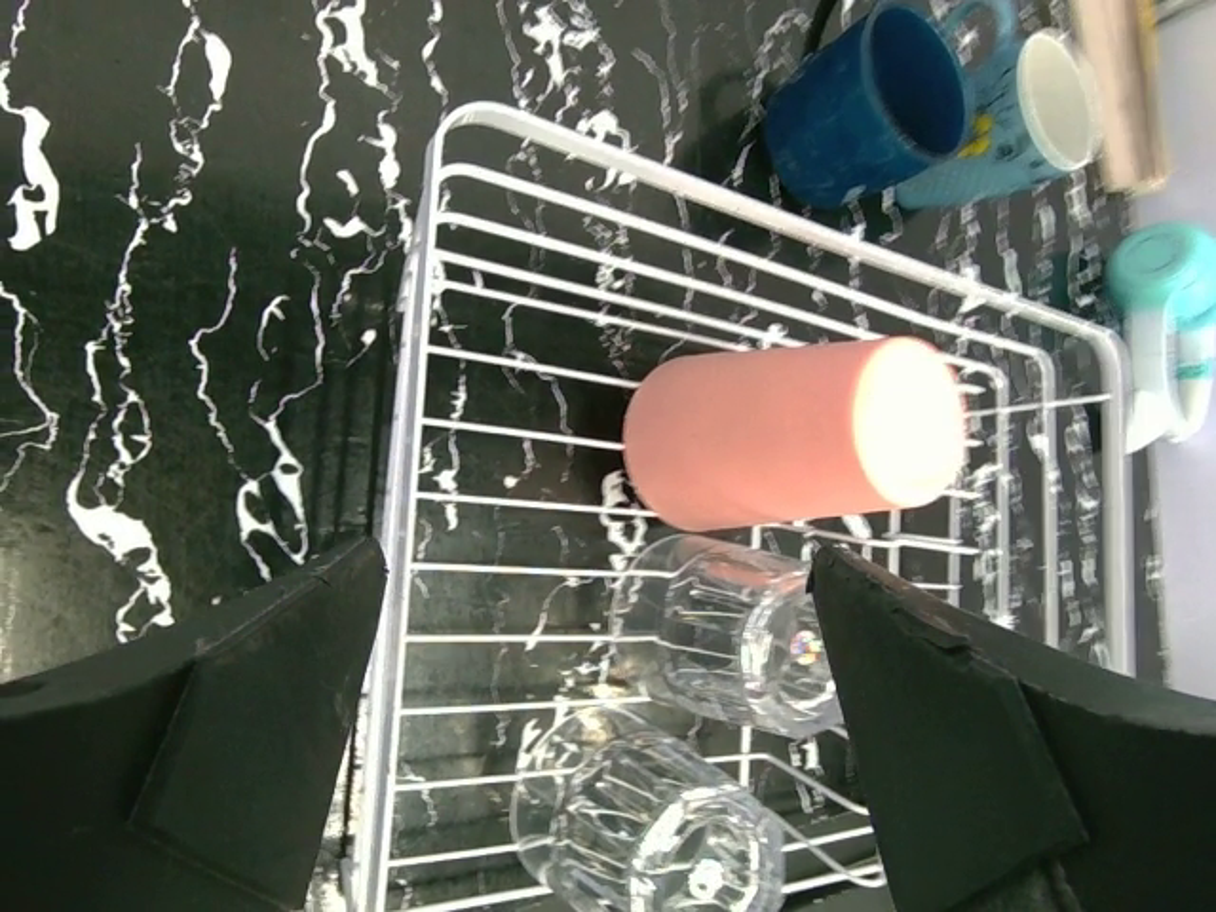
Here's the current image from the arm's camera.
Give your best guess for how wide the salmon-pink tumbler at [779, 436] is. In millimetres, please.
Best guess: 66 millimetres.
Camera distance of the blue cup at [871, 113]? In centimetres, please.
About 37.7 centimetres from the camera.
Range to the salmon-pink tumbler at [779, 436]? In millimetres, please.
It's 275 millimetres away.
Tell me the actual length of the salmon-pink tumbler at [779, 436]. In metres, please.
0.145 metres end to end.
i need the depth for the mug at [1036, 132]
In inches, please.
Approximately 16.1 inches.
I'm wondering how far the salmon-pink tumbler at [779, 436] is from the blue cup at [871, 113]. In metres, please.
~0.210 metres
